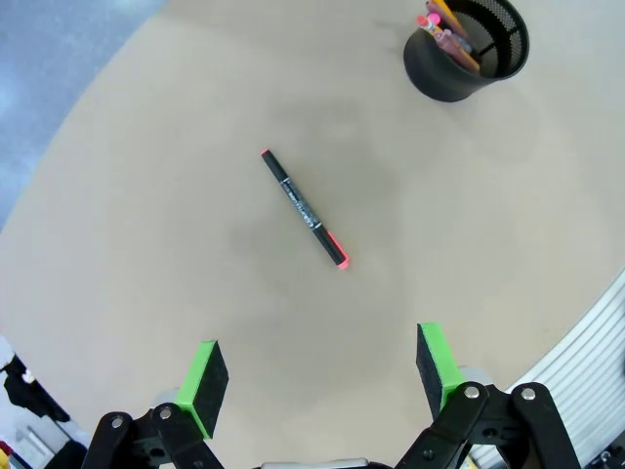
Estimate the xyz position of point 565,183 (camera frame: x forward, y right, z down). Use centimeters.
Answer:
(32.2, 28.1, -6.7)

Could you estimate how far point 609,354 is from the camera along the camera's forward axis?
1.672ft

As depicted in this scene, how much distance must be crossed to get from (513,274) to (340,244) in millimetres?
195

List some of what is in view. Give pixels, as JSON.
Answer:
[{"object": "pen holder", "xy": [468, 49]}]

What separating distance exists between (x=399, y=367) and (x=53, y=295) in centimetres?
43.9

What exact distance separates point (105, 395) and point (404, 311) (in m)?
0.405

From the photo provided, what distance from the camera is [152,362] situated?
38.1cm

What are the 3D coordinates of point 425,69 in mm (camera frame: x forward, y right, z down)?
(267, 95, -147)

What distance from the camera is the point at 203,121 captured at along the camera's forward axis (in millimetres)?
324

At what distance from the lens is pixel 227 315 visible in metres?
0.365

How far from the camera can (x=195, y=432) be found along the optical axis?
89mm

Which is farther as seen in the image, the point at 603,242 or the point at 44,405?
the point at 44,405

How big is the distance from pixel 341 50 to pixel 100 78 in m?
0.263

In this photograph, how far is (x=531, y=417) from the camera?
2.99 inches

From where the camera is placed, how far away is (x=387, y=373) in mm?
373

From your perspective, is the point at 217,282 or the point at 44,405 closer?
the point at 217,282

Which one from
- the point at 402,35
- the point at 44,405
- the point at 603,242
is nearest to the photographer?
the point at 402,35

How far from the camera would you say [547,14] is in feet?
0.920
